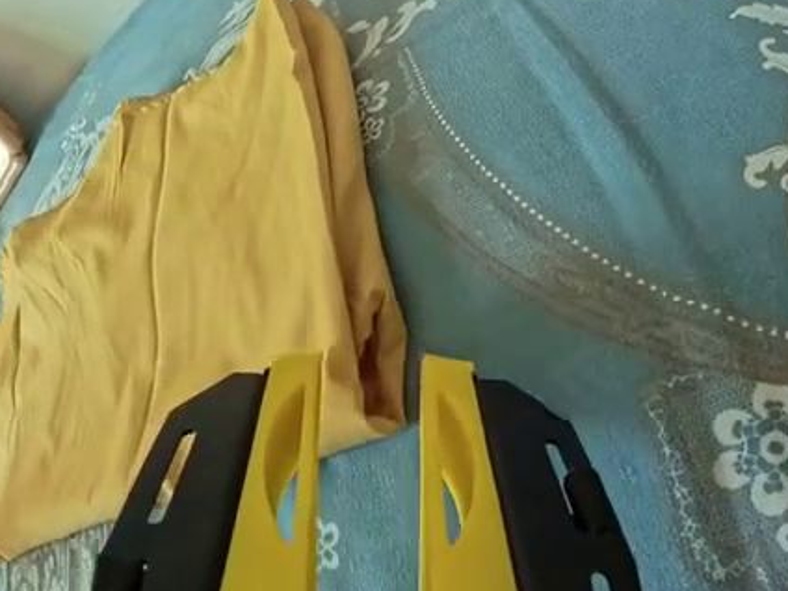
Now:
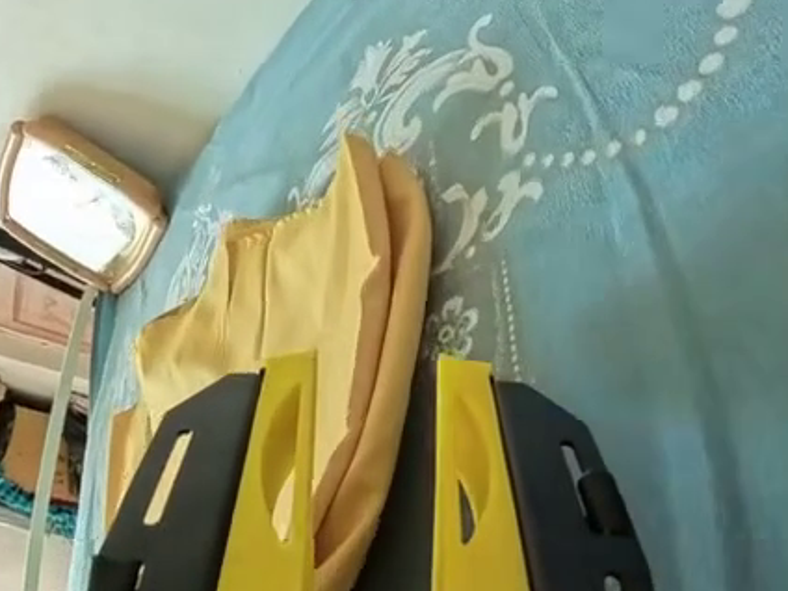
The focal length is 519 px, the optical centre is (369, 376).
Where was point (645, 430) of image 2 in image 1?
[537, 98]
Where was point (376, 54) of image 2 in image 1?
out of view
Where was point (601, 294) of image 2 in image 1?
[489, 43]
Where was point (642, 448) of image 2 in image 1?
[537, 108]
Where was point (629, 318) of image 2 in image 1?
[512, 49]
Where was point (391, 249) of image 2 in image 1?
[309, 54]
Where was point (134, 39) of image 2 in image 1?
out of view
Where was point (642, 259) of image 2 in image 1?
[517, 19]
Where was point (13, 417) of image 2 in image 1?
out of view
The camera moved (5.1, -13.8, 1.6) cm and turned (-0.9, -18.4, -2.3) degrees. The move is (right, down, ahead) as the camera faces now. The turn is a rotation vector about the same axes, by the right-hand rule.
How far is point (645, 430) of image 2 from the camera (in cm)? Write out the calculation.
In image 1: (537, 98)
Lens distortion: too large to triangulate
Depth: about 15.1 cm
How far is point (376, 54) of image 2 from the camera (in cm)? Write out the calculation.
In image 1: out of view, so can't triangulate
Depth: about 38.9 cm
